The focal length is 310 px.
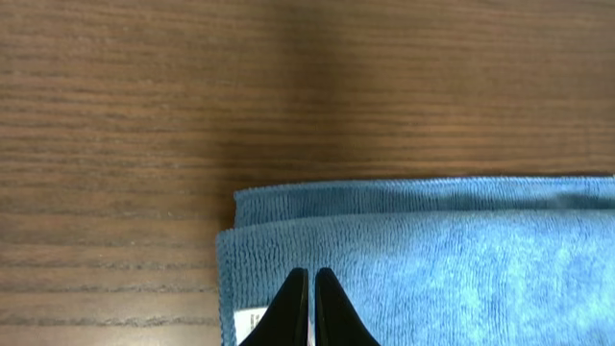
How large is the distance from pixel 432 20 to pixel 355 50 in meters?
0.058

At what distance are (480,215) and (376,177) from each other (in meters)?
0.062

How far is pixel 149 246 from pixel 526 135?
0.227 metres

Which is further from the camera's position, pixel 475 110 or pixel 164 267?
pixel 475 110

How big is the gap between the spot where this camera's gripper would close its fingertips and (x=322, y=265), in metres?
0.052

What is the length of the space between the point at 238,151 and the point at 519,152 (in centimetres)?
17.3

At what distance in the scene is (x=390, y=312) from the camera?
0.160 metres

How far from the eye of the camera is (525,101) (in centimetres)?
20.2

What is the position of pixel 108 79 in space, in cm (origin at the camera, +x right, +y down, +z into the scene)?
(-9.3, -4.4, 14.3)

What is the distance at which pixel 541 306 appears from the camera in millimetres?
179

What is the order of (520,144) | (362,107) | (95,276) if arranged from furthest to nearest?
(520,144) > (362,107) > (95,276)

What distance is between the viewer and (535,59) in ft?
0.681

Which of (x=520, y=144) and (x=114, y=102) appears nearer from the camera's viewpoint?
(x=114, y=102)

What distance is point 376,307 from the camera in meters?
0.157

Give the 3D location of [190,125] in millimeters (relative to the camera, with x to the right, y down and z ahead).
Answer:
(-57, -23, 150)

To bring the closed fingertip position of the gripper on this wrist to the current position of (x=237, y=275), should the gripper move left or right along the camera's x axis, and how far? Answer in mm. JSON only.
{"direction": "left", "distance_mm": 30}

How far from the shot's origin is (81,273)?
133mm

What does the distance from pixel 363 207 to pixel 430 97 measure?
0.257 feet

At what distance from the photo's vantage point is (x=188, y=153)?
148 mm

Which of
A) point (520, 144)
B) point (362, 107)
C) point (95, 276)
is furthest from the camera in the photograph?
point (520, 144)

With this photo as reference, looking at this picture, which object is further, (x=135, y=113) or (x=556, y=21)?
(x=556, y=21)

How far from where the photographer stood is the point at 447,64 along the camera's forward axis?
0.190 metres

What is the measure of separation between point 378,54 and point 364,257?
0.113 m

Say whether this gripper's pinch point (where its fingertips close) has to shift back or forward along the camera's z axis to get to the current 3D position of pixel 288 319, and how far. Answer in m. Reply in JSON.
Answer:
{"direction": "back", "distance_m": 0.032}

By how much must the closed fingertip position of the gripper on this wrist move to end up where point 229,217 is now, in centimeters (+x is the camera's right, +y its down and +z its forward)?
(-3.8, -1.2, 5.5)

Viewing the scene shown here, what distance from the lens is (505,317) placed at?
6.91 inches

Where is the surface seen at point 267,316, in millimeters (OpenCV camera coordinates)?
(-9, 29, 64)
